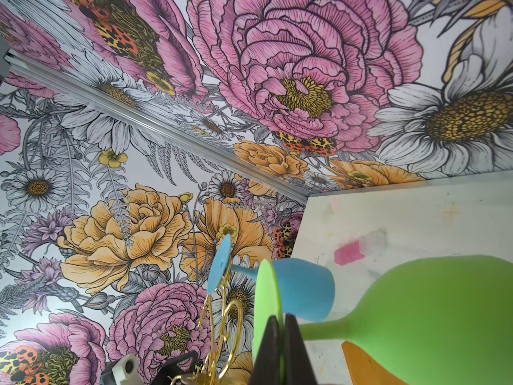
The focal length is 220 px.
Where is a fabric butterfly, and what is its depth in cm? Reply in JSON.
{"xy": [321, 146], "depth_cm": 51.0}
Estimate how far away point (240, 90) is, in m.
0.419
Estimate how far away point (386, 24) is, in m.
0.220
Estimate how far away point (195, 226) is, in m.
0.751
